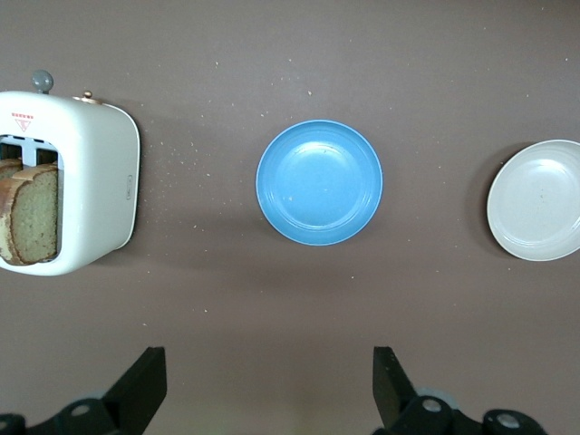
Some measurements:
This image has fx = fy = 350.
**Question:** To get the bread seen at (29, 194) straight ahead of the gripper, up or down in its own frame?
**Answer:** Go up.

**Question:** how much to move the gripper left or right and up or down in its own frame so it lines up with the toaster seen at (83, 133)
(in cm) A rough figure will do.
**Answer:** Shift 24 centimetres left and 14 centimetres up.

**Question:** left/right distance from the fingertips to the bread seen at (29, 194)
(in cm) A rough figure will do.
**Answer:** From here, 27 centimetres left.

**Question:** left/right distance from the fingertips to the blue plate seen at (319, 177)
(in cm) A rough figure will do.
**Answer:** From here, 5 centimetres right.

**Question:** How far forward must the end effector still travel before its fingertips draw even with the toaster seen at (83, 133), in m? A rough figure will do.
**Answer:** Estimated 0.26 metres.

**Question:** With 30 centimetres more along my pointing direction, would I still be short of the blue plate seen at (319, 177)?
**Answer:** Yes.

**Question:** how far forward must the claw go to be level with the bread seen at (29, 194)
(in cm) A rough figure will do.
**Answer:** Approximately 22 centimetres.

